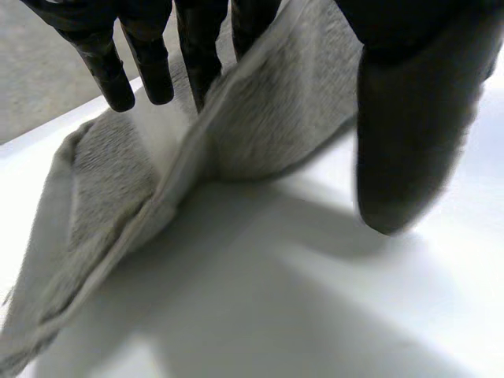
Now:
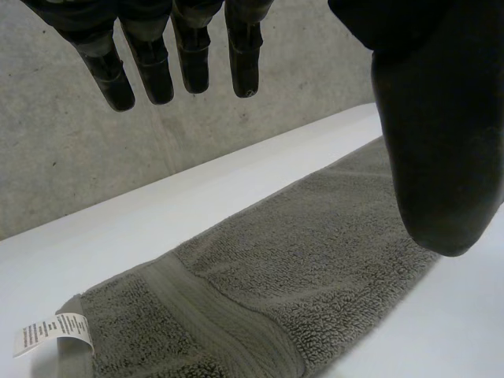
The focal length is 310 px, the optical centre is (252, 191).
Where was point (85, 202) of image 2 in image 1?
[13, 132]
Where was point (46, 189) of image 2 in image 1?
out of view
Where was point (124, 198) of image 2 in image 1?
[56, 122]
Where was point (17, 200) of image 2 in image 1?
out of view
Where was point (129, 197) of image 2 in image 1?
[62, 119]
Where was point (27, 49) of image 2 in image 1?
out of view
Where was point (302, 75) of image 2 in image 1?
out of view
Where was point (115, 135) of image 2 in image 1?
[26, 48]
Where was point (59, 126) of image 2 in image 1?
out of view
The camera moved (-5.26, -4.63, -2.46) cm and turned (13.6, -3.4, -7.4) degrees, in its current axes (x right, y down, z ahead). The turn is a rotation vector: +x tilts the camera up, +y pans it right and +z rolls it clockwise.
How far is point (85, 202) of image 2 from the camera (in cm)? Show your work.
Same point in image 1: (13, 132)
Lens distortion: small
Without the rotation = (13, 132) rotated by (-13.6, 3.4, 7.4) degrees = (51, 180)
Disparity in x = 51 - 85 = -34 px
Pixels from centre = 51 - 252 = -201 px
Depth = (focal length * move right - pixels from centre * move ahead) / disparity = (310 * (-5.26) - (-201) * (-2.46)) / (-34) = (-1630.6 - 494.46) / (-34) = -2125.06 / (-34) = 62.5 cm
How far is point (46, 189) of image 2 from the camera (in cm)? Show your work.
Same point in image 1: out of view, so can't triangulate
Depth ≈ 57.6 cm
